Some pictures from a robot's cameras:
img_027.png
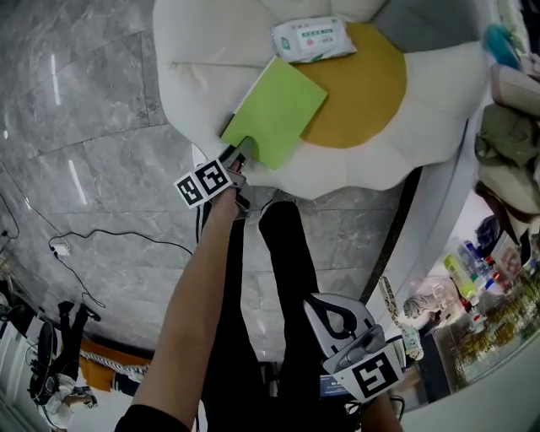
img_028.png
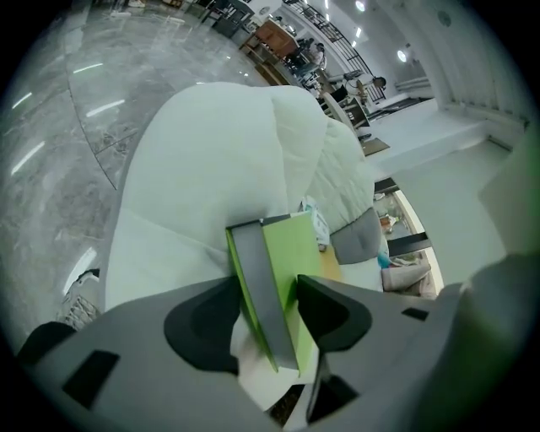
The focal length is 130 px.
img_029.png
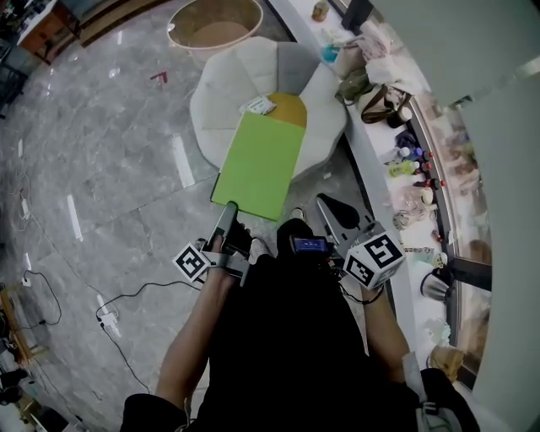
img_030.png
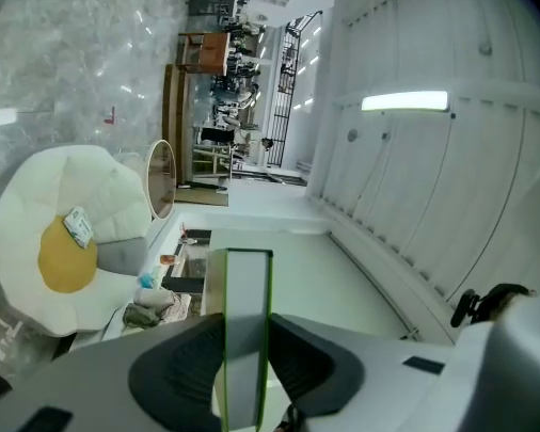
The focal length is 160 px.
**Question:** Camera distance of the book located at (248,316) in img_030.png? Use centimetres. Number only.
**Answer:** 9.5

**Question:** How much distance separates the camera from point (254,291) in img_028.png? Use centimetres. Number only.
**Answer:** 7.9

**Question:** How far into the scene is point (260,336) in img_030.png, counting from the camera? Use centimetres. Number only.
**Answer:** 9.2

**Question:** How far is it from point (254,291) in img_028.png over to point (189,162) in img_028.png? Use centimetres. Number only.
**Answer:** 10.7

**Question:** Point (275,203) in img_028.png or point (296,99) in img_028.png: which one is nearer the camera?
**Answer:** point (275,203) in img_028.png

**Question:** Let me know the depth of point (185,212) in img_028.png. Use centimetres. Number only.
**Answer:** 8.2

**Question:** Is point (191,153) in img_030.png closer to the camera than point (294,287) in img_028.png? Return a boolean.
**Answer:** False

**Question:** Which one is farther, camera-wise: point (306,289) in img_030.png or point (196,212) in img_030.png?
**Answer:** point (196,212) in img_030.png

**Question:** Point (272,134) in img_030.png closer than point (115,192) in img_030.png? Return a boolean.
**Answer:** False

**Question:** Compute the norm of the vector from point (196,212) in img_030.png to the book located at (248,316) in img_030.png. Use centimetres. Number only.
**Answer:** 206.5

